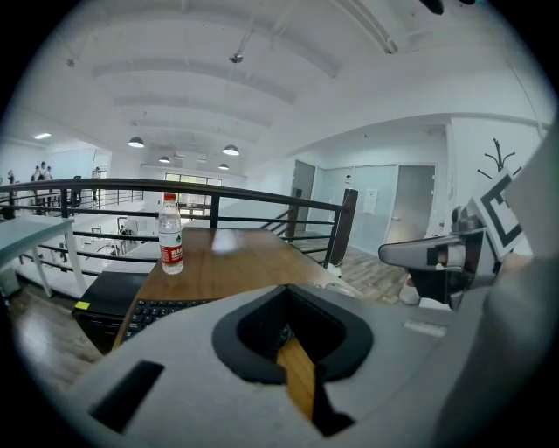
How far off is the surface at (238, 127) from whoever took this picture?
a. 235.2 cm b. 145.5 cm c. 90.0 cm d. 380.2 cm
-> d. 380.2 cm
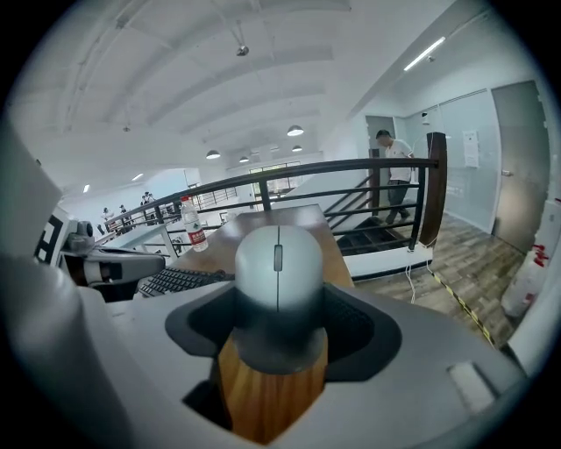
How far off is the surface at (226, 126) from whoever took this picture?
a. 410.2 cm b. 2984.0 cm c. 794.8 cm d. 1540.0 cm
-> a. 410.2 cm
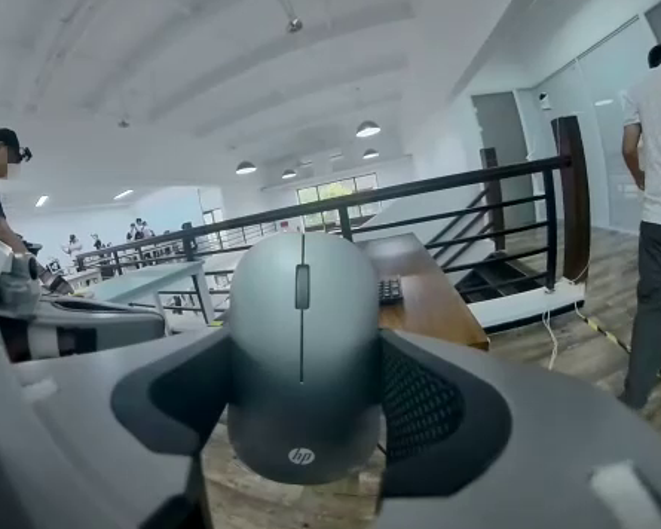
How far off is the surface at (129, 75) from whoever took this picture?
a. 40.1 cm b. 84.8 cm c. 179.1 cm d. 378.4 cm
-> c. 179.1 cm
